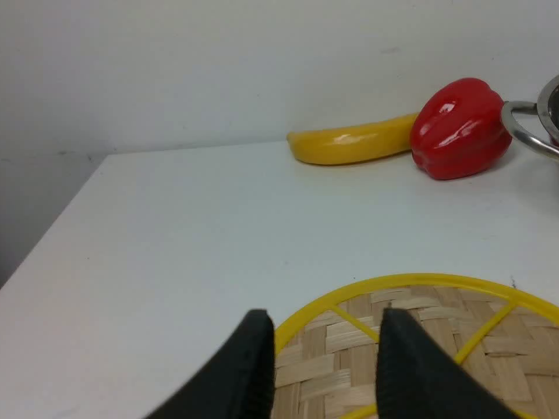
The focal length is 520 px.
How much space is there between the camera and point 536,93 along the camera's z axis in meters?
0.518

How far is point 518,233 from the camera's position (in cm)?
39.6

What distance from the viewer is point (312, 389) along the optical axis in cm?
28.0

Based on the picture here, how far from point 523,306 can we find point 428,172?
7.29 inches

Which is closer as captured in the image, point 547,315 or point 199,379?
point 199,379

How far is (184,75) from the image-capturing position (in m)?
0.559

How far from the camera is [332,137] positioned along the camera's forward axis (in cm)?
50.7

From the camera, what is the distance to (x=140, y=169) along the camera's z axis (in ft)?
1.928

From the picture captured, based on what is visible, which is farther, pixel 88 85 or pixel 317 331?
pixel 88 85

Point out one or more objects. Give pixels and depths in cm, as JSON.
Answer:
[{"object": "lid", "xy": [523, 349], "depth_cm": 27.7}]

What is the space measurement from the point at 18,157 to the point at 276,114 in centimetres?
31.4

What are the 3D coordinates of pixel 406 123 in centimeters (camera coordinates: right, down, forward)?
(12.3, -8.4, 50.3)

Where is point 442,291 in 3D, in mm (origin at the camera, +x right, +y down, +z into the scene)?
(105, 53, 332)

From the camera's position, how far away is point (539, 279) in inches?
13.85

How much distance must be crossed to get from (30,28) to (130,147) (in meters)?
0.151

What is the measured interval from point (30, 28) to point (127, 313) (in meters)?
0.335

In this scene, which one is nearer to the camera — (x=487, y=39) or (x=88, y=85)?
(x=487, y=39)

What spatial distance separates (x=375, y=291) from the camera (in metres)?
0.348
